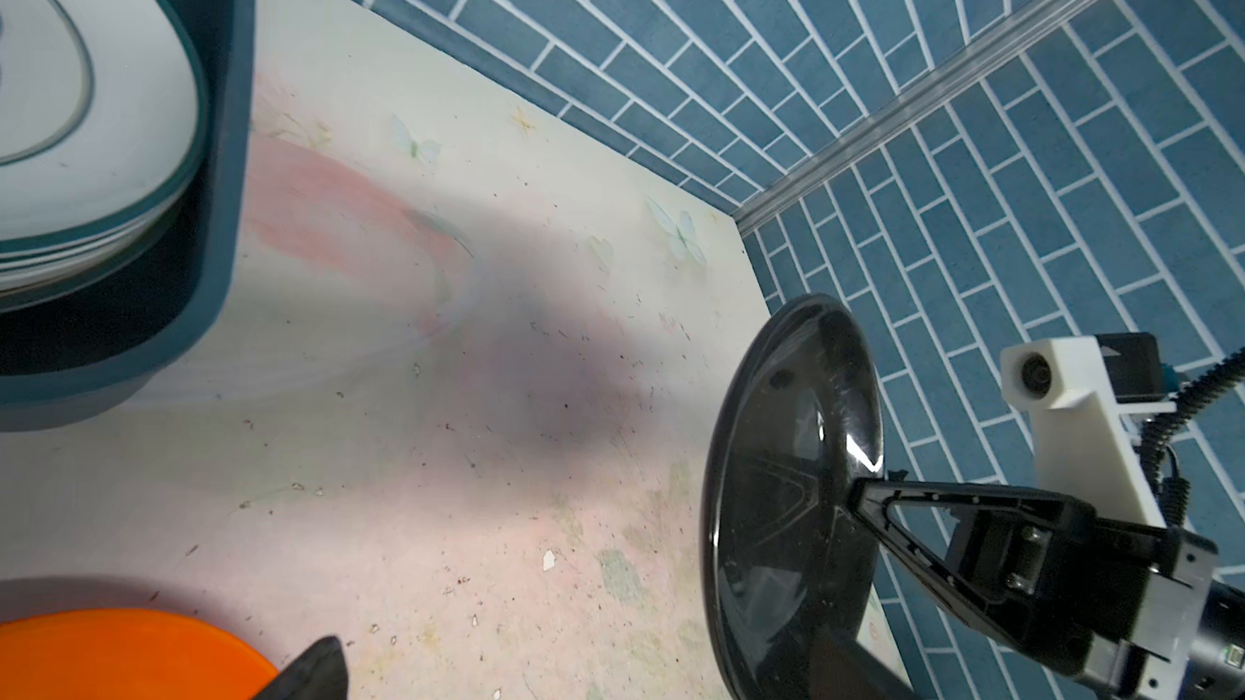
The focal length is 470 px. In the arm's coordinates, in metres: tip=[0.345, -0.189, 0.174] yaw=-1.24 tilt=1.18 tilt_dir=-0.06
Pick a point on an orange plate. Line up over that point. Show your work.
Orange plate: pixel (83, 685)
Going straight down, the gripper lands at: (306, 680)
Gap right in the picture ≈ -0.068 m
Gap up in the picture ≈ -0.002 m
Picture right, in the arm's axes = (cos(yaw), sin(yaw)) = (cos(-1.24), sin(-1.24)) = (0.325, -0.946)
Picture up, in the arm's axes = (-sin(yaw), cos(yaw)) = (0.946, 0.325)
Move = gap right · picture right + gap up · picture up = -0.068 · (0.325, -0.946) + (-0.002) · (0.946, 0.325) = (-0.024, 0.064) m
Target = tip + move = (0.345, -0.189) + (-0.024, 0.064) = (0.321, -0.125) m
Length of the move = √((-0.024)² + 0.064²) = 0.068 m
Lined up to begin with (within 0.02 m)? 0.068 ≥ 0.02, so no
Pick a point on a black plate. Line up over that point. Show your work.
Black plate: pixel (819, 570)
Going straight down, the gripper lands at: (306, 680)
Gap right in the picture ≈ 0.143 m
Gap up in the picture ≈ 0.034 m
Picture right, in the arm's axes = (cos(yaw), sin(yaw)) = (cos(-1.24), sin(-1.24)) = (0.325, -0.946)
Picture up, in the arm's axes = (-sin(yaw), cos(yaw)) = (0.946, 0.325)
Move = gap right · picture right + gap up · picture up = 0.143 · (0.325, -0.946) + 0.034 · (0.946, 0.325) = (0.079, -0.124) m
Target = tip + move = (0.345, -0.189) + (0.079, -0.124) = (0.424, -0.313) m
Length of the move = √(0.079² + (-0.124)²) = 0.147 m
Lined up to begin with (within 0.02 m)? 0.147 ≥ 0.02, so no
